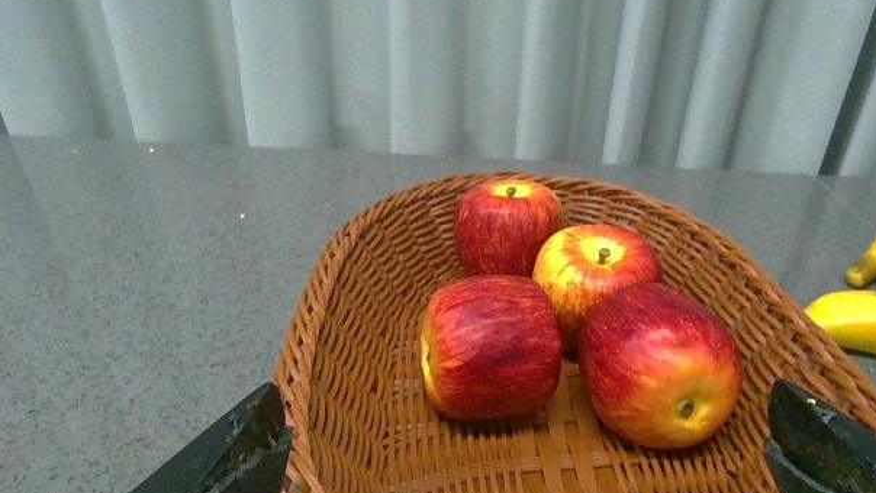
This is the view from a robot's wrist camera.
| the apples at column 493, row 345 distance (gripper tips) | 148 millimeters |
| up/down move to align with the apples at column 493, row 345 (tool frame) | down: 84 millimeters |
